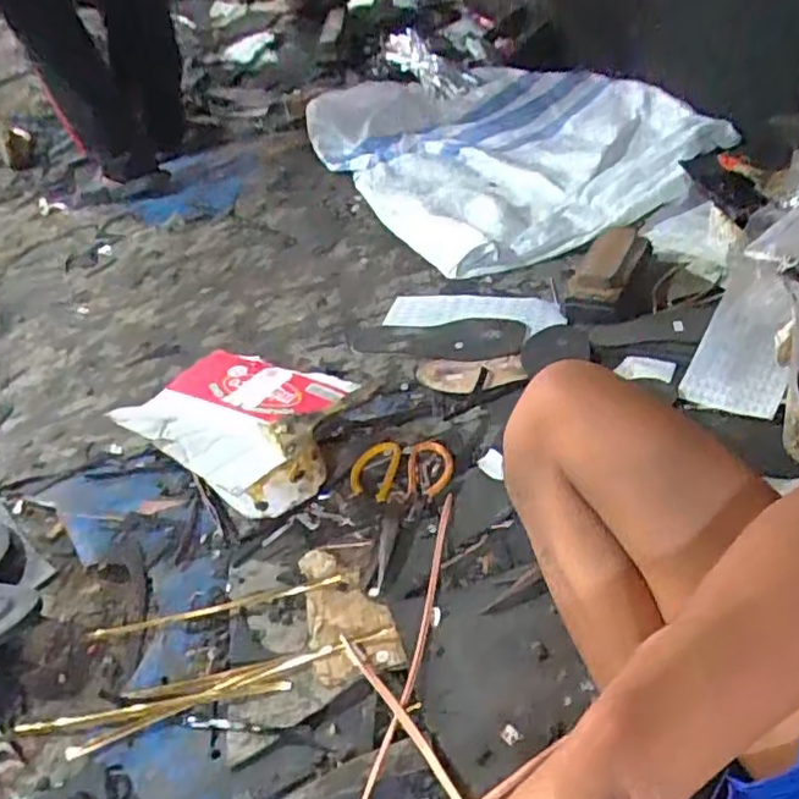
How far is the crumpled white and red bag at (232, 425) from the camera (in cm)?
84.7
